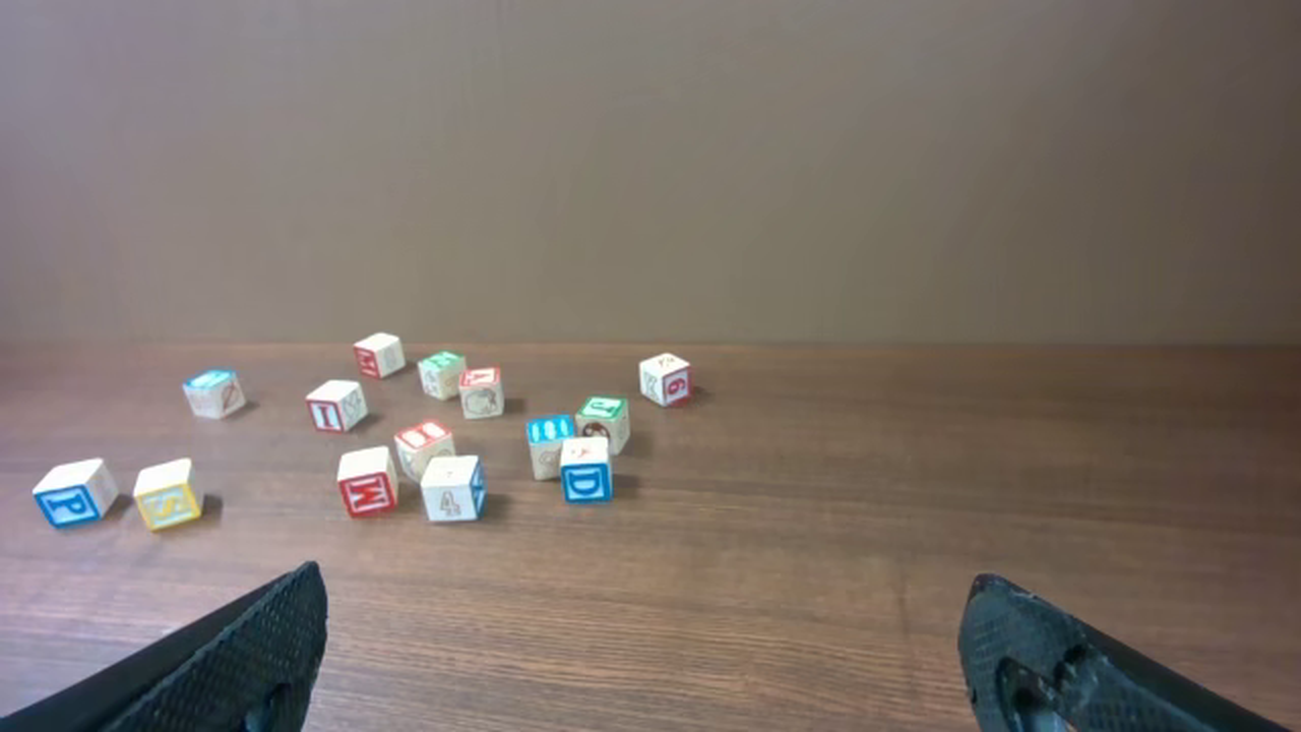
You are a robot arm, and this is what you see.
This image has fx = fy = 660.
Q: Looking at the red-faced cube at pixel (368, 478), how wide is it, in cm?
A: Just about 3 cm.
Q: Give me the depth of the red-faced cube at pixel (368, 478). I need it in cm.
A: I'd say 41 cm.
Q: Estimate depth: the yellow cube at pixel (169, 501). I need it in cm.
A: Roughly 42 cm from the viewpoint.
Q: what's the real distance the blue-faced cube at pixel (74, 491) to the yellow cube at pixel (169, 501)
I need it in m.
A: About 0.07 m.
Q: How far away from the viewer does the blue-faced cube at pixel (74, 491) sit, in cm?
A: Looks like 42 cm.
